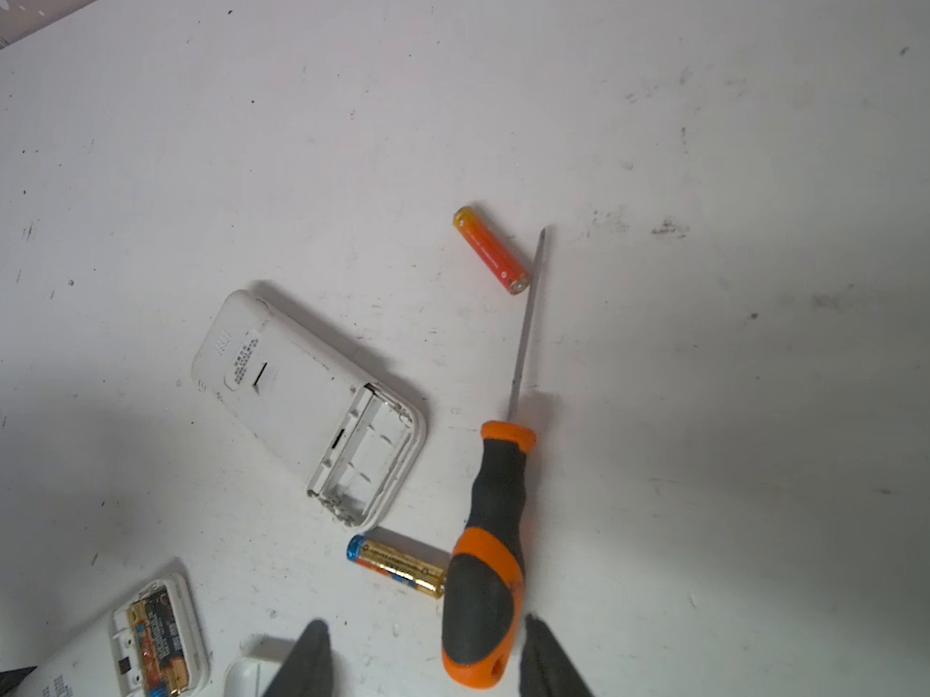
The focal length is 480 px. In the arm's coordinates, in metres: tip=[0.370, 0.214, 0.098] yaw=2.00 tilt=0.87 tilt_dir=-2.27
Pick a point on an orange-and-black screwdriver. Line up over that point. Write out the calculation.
Orange-and-black screwdriver: at (482, 597)
Going straight down, the gripper lands at: (515, 598)
Error right in the image ≈ -0.009 m
Error up in the image ≈ 0.001 m
Image right, in the arm's axes = (cos(yaw), sin(yaw)) = (cos(2.00), sin(2.00)) = (-0.416, 0.909)
Image up, in the arm's axes = (-sin(yaw), cos(yaw)) = (-0.909, -0.416)
Move = error right · image right + error up · image up = -0.009 · (-0.416, 0.909) + 0.001 · (-0.909, -0.416) = (0.003, -0.009) m
Goal = tip + move = (0.370, 0.214) + (0.003, -0.009) = (0.373, 0.205) m
Length of the move = √(0.003² + (-0.009)²) = 0.009 m
Lined up before moving (within 0.02 m)? 0.009 < 0.02, so yes
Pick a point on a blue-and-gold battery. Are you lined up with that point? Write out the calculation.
Blue-and-gold battery: at (368, 552)
Going straight down, the gripper lands at: (515, 598)
Error right in the image ≈ -0.062 m
Error up in the image ≈ 0.012 m
Image right, in the arm's axes = (cos(yaw), sin(yaw)) = (cos(2.00), sin(2.00)) = (-0.416, 0.909)
Image up, in the arm's axes = (-sin(yaw), cos(yaw)) = (-0.909, -0.416)
Move = error right · image right + error up · image up = -0.062 · (-0.416, 0.909) + 0.012 · (-0.909, -0.416) = (0.015, -0.061) m
Goal = tip + move = (0.370, 0.214) + (0.015, -0.061) = (0.385, 0.153) m
Length of the move = √(0.015² + (-0.061)²) = 0.063 m
Lined up (within 0.02 m)? 0.063 ≥ 0.02, so no
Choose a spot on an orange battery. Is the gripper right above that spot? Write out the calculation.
Orange battery: at (487, 245)
Going straight down, the gripper lands at: (515, 598)
Error right in the image ≈ -0.006 m
Error up in the image ≈ 0.122 m
Image right, in the arm's axes = (cos(yaw), sin(yaw)) = (cos(2.00), sin(2.00)) = (-0.416, 0.909)
Image up, in the arm's axes = (-sin(yaw), cos(yaw)) = (-0.909, -0.416)
Move = error right · image right + error up · image up = -0.006 · (-0.416, 0.909) + 0.122 · (-0.909, -0.416) = (-0.108, -0.056) m
Goal = tip + move = (0.370, 0.214) + (-0.108, -0.056) = (0.262, 0.158) m
Length of the move = √((-0.108)² + (-0.056)²) = 0.122 m
Lined up (within 0.02 m)? 0.122 ≥ 0.02, so no
